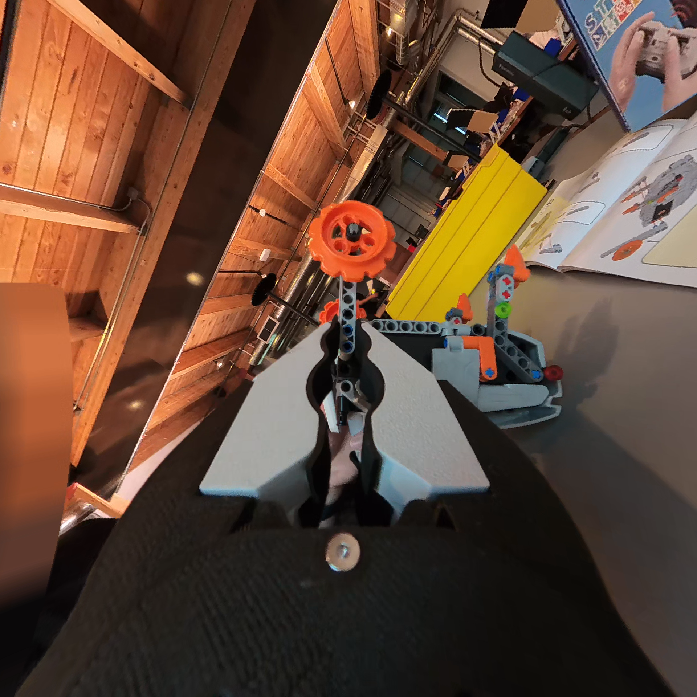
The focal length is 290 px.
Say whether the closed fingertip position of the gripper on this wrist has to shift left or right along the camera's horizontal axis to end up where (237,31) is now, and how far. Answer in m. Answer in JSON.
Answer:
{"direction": "left", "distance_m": 0.915}

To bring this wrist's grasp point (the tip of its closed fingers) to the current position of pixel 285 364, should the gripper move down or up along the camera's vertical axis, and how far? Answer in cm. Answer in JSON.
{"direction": "down", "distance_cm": 1.9}

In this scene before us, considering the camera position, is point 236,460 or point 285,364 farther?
point 285,364

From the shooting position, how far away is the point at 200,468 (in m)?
0.07

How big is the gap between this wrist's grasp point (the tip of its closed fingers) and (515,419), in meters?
0.10

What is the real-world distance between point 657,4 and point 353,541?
1.079ft

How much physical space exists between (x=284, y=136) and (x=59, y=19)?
3.05 metres

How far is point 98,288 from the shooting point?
319.6 centimetres

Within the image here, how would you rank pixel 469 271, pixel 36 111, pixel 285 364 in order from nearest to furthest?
pixel 285 364
pixel 469 271
pixel 36 111

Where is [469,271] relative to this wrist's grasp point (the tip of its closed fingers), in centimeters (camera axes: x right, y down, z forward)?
(19.1, -10.8, 30.6)

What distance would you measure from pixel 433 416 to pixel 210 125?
3.52 metres

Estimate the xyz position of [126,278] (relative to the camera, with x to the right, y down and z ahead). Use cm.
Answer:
(-238.0, -75.0, 314.0)

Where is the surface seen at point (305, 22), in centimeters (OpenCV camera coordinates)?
(-37.1, -283.9, 254.5)

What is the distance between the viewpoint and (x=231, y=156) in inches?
106.38

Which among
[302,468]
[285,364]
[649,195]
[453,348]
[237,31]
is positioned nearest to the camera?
[302,468]

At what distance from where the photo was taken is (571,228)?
253mm

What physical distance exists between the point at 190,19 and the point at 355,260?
3793 millimetres

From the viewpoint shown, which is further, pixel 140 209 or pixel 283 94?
pixel 140 209

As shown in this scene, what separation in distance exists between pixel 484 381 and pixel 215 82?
11.640 feet

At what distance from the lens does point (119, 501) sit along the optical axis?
14.150 feet

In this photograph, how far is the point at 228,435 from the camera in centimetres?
7.6

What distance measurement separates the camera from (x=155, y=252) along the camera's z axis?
3029 mm

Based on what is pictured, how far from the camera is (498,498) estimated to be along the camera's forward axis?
62 millimetres

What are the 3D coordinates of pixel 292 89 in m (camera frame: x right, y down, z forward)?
(-0.485, -2.236, 2.528)

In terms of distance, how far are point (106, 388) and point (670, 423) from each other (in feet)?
14.63

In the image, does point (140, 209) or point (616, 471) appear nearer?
point (616, 471)

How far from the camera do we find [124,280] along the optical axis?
3.12 metres
